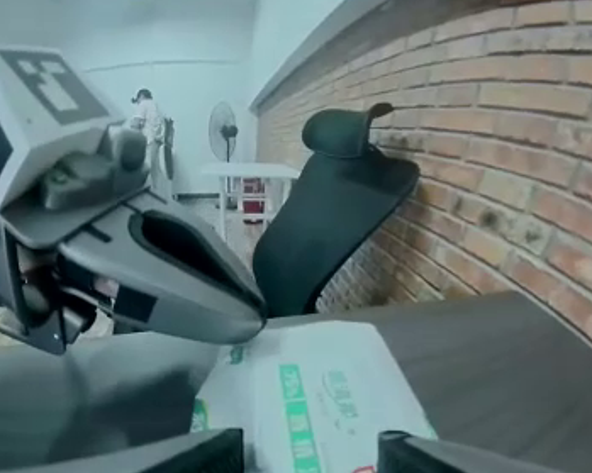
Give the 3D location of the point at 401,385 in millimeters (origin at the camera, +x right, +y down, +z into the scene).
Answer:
(62, 84, 123)

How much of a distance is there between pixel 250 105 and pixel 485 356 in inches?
150.94

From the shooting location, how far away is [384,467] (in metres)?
0.074

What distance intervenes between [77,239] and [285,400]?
0.122 metres

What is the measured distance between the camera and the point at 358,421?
0.098 metres

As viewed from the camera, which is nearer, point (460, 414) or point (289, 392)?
point (289, 392)

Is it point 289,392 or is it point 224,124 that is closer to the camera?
point 289,392

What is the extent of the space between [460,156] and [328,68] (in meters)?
1.022

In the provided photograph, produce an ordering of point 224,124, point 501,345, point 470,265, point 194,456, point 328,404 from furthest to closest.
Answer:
point 224,124
point 470,265
point 501,345
point 328,404
point 194,456

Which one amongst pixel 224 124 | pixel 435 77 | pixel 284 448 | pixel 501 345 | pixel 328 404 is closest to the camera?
pixel 284 448

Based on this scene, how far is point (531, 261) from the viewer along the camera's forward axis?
1.129 ft

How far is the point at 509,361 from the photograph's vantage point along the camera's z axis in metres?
0.193

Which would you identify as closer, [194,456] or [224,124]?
[194,456]

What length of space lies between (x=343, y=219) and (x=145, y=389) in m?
0.610

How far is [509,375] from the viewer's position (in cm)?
17.5

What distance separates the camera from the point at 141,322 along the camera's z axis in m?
0.107

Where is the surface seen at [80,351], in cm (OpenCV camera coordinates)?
(-19.2, 8.9, 17.1)

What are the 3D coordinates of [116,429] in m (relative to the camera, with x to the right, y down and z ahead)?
(-0.120, 0.116, 0.114)

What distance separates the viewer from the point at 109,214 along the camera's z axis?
118mm

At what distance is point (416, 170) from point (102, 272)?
62.4cm

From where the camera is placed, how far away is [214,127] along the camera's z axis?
3421 millimetres

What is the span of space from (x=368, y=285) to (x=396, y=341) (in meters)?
0.688

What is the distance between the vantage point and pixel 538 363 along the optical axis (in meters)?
0.189
